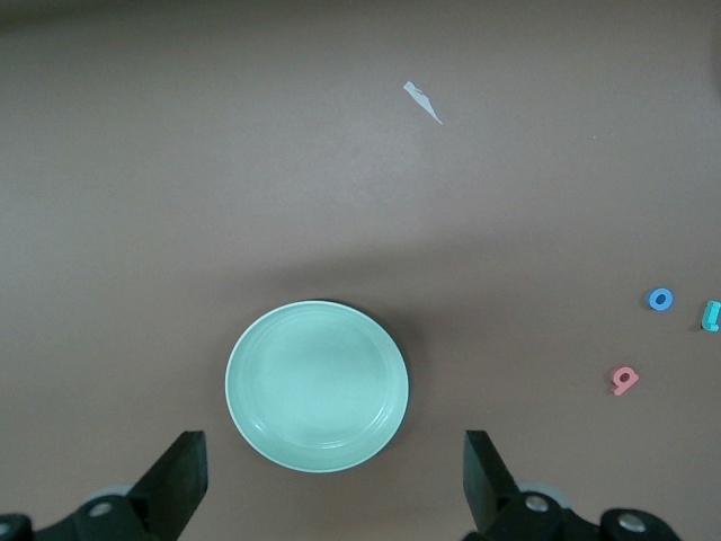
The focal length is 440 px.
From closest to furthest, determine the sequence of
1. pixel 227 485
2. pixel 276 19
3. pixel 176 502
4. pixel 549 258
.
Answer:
pixel 176 502
pixel 276 19
pixel 549 258
pixel 227 485

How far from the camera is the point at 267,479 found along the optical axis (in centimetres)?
51.7

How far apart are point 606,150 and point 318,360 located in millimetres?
378

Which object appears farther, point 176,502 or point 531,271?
point 531,271

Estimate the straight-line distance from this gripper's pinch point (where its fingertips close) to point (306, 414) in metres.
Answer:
0.350

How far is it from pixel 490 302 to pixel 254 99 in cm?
32.9

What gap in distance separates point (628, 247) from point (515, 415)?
0.732 ft

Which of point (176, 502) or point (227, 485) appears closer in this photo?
point (176, 502)

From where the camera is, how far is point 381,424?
488mm

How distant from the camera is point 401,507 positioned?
52.1cm

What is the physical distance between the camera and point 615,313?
47.9 centimetres

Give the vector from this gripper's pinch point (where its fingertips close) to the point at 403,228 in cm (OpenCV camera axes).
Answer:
(5.3, -11.2, 30.2)

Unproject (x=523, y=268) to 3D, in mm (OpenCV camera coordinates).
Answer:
(172, -7, 472)

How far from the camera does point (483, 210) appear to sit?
46.2 cm

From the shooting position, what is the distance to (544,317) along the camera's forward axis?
0.480m

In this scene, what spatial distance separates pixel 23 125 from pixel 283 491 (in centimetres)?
49.5

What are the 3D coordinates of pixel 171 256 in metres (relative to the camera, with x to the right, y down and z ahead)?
(-0.209, -0.021, 0.474)

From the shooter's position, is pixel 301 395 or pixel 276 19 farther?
pixel 301 395

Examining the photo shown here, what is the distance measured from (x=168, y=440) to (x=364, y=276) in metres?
0.302

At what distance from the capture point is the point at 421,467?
512 mm

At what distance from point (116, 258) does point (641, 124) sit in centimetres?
57.4

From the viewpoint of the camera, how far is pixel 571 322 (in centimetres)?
48.1

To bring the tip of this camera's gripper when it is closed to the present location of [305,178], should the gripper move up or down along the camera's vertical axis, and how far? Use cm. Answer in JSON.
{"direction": "up", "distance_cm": 16.4}

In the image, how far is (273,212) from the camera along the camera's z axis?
46.5 centimetres

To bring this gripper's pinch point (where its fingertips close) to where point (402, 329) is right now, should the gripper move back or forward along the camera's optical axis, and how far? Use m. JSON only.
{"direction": "forward", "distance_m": 0.321}

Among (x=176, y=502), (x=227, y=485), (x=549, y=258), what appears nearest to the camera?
(x=176, y=502)

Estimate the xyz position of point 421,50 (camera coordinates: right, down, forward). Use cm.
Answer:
(5.8, -22.6, 43.6)
